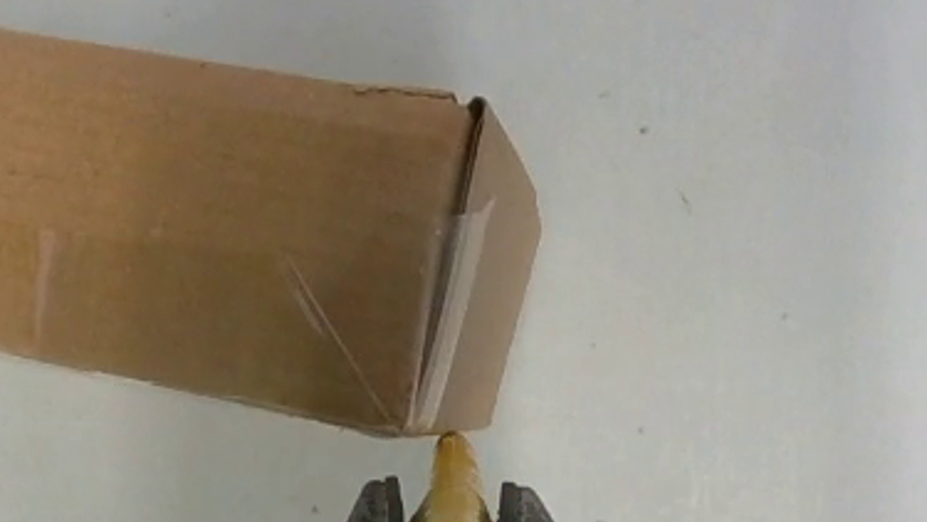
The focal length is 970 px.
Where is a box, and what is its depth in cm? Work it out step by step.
Pixel: (273, 241)
Endpoints: (64, 365), (111, 47)
Apparent span = √((111 - 64)² + (365 - 47)²) = 321 px
Real span ≈ 4.9 cm
Depth = focal length × real span / apparent span = 970 × 4.9 / 321 = 14.8 cm
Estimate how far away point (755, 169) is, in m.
0.231
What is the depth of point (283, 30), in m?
0.248
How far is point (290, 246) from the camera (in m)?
0.144
